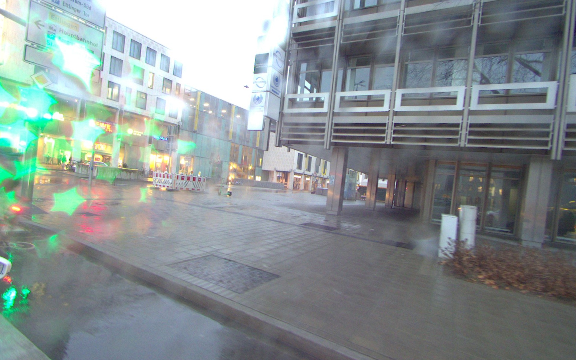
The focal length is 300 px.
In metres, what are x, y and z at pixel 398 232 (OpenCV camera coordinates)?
(3.89, 1.54, 10.54)

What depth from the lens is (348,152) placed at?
14.2 metres

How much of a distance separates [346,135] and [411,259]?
6.61 meters

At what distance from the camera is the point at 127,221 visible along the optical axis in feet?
25.1

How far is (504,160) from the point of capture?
12.2 meters

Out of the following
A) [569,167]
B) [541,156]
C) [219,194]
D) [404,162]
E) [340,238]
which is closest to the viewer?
[340,238]

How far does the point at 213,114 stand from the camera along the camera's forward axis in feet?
209

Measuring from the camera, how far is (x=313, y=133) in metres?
13.0

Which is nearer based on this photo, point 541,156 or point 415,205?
point 541,156

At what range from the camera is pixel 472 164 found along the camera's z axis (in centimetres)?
1375

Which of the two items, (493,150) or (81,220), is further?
(493,150)

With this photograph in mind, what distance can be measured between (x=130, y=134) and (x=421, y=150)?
49.4 meters

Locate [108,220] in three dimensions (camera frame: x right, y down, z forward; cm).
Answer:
(-450, 79, 737)

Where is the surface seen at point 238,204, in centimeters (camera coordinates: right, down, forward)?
(-247, 77, 1450)

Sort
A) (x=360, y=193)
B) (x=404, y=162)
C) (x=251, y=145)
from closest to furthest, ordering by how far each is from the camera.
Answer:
1. (x=404, y=162)
2. (x=360, y=193)
3. (x=251, y=145)

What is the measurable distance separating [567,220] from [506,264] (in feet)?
88.0

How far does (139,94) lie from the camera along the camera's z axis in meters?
10.8

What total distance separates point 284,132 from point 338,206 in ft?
13.6

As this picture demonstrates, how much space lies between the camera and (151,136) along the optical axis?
48501 mm

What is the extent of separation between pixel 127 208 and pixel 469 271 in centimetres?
963

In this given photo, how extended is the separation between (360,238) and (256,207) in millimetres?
6425

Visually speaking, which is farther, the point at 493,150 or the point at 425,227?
the point at 425,227

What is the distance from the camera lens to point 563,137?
8.94 m
